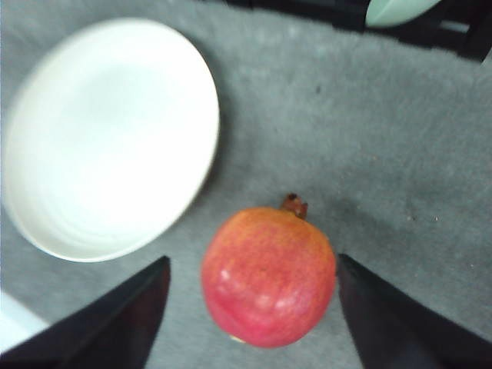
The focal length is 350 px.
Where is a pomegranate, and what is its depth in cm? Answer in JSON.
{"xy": [269, 275], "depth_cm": 16.8}
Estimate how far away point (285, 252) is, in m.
0.173
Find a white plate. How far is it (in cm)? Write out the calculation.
Position in the image: (108, 138)
Endpoints: (99, 261), (123, 19)
Size in pixels = √((123 − 99)² + (261 − 19)²) = 243 px
Real size ≈ 19.7 cm
Depth = focal length × real size ÷ size in pixels = 350 × 19.7 ÷ 243 = 28.4 cm
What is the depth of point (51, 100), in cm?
31.4
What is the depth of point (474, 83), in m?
0.227
